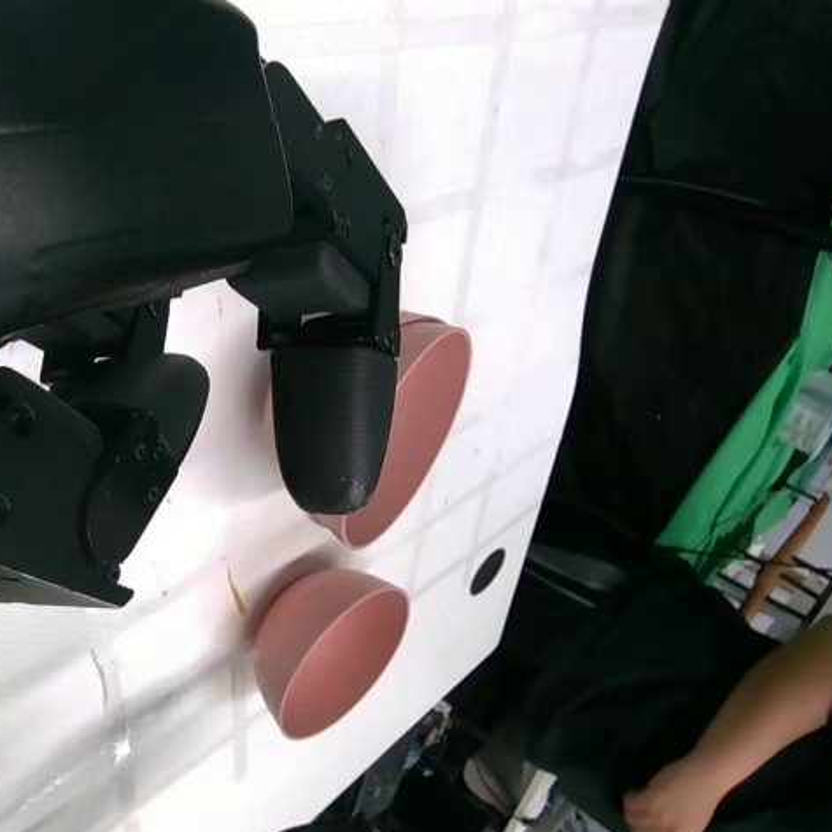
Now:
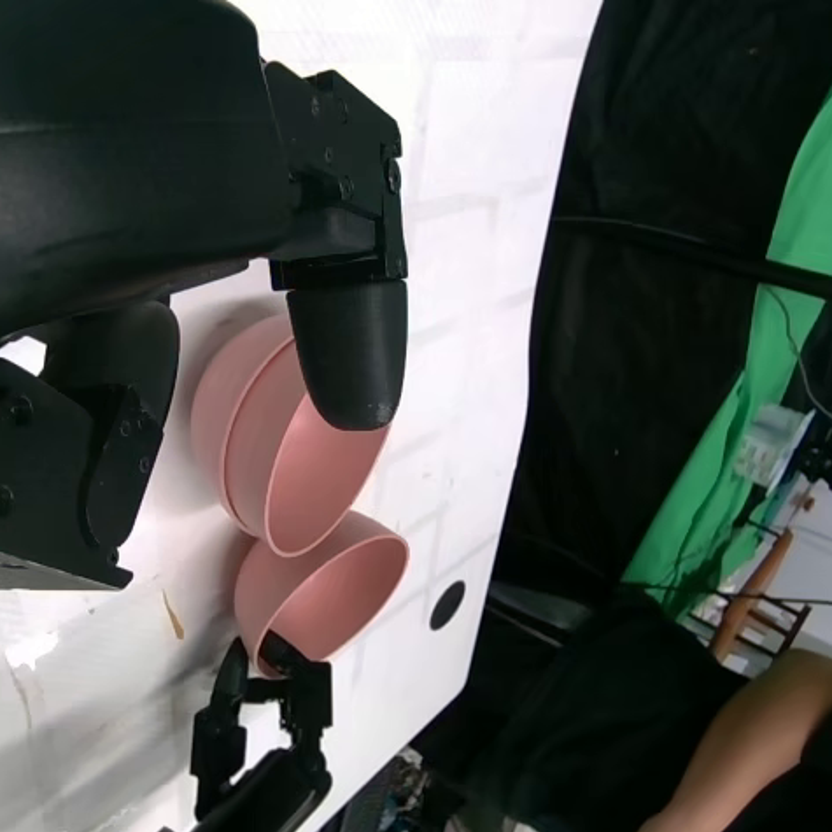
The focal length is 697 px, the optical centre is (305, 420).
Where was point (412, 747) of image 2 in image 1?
[444, 700]
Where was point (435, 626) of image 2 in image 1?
[474, 591]
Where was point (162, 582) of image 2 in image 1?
[227, 563]
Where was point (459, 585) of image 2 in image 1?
[500, 553]
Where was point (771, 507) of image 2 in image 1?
[808, 469]
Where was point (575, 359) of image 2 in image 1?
[620, 323]
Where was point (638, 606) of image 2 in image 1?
[671, 568]
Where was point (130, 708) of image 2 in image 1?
[194, 679]
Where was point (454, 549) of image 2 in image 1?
[497, 518]
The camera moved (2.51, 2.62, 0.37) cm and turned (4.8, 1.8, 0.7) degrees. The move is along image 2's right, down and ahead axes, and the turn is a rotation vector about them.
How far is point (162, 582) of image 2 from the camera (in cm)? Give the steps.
Same point in image 1: (227, 563)
Lens distortion: small
With the camera's turn undone = (227, 563) rotated by (-4.8, -1.8, -0.7) degrees = (205, 627)
Parallax in y = 627 - 582 = 45 px
Pixels from centre = 627 - 420 = 207 px
Depth = (focal length * move down - pixels from centre * move ahead) / parallax = (697 * 2.62 - 207 * 0.37) / 45 = (1826.14 - 76.59) / 45 = 1749.55 / 45 = 38.9 cm
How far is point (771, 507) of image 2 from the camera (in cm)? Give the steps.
Same point in image 1: (808, 469)
Lens distortion: small
With the camera's turn undone = (808, 469) rotated by (-4.8, -1.8, -0.7) degrees = (781, 520)
Parallax in y = 520 - 507 = 13 px
Pixels from centre = 520 - 420 = 100 px
Depth = (focal length * move down - pixels from centre * move ahead) / parallax = (697 * 2.62 - 100 * 0.37) / 13 = (1826.14 - 37) / 13 = 1789.14 / 13 = 137.6 cm
